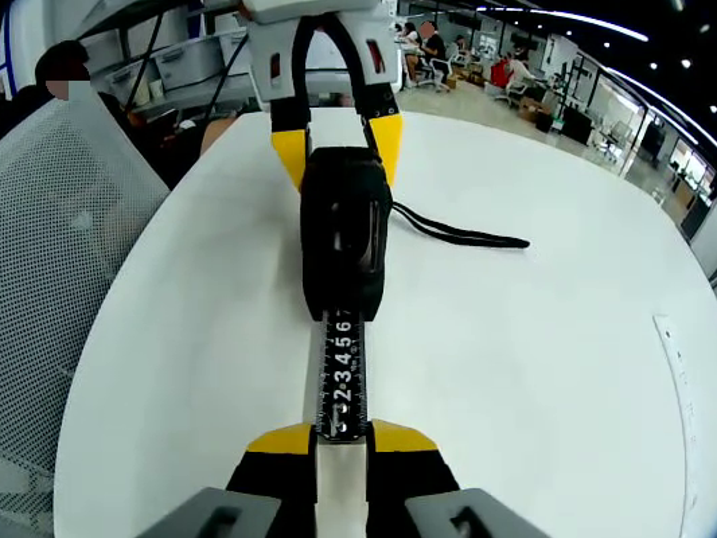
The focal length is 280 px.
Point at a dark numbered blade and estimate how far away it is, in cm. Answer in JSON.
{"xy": [342, 408], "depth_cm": 12.1}
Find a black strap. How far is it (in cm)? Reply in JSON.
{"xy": [455, 236], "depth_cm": 22.6}
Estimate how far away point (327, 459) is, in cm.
12.6
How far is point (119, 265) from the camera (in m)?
0.225
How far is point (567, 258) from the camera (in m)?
0.224
